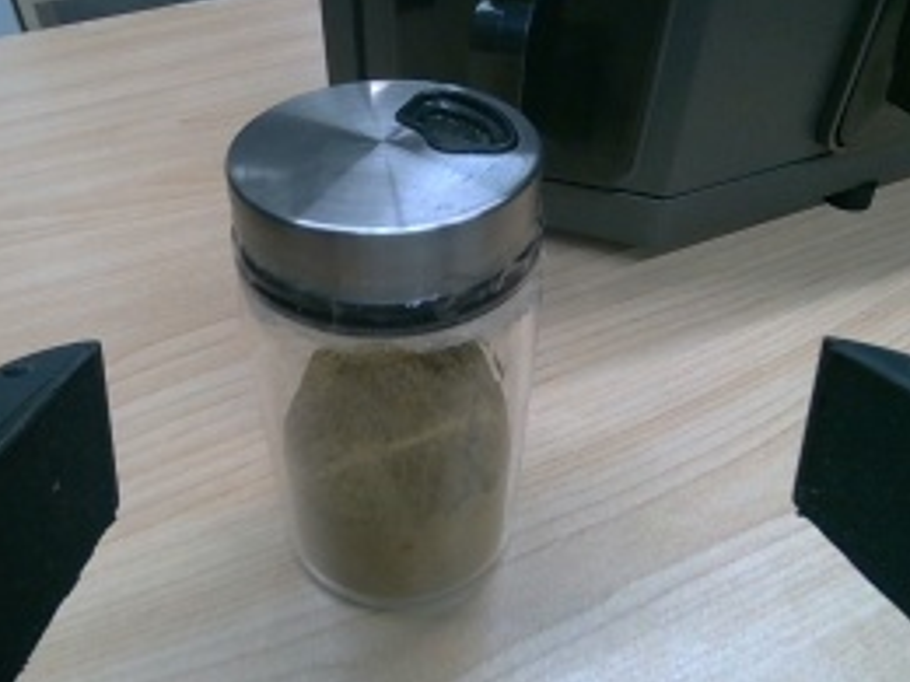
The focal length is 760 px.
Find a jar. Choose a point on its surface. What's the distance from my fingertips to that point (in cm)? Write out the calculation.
Where the fingertips would meet: at (436, 376), depth ≈ 11.4 cm
Jar: at (383, 341), depth ≈ 10.8 cm
Ahead = object depth - fingertip depth = 10.8 - 11.4 = -0.6 cm
Right of the fingertips ≈ -0.8 cm
Down from the fingertips ≈ -0.5 cm
Total distance = sqrt(ahead^2 + right^2 + down^2) = sqrt((-0.6)^2 + (-0.8)^2 + (-0.5)^2) = 1.1 cm
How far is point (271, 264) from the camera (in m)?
0.11
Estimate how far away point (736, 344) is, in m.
0.21
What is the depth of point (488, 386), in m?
0.12
